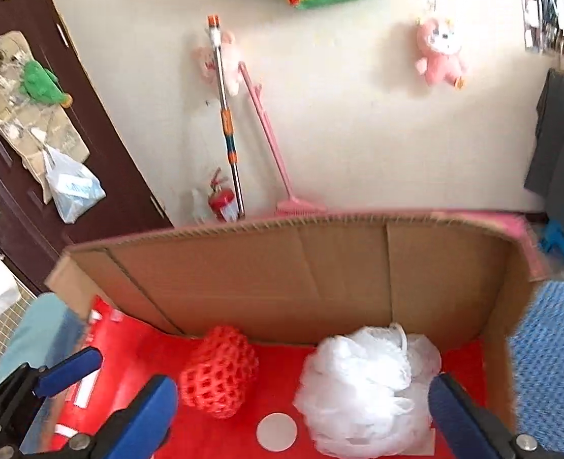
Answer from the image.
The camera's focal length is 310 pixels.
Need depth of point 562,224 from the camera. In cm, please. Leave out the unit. 77.3
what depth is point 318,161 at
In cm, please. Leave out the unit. 126.2
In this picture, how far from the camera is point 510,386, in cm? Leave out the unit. 11.4
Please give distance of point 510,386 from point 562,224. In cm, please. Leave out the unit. 109.7
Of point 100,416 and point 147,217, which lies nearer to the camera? point 100,416
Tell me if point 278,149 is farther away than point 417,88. Yes
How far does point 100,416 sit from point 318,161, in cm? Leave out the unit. 117.8
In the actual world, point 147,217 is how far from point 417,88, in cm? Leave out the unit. 138.5
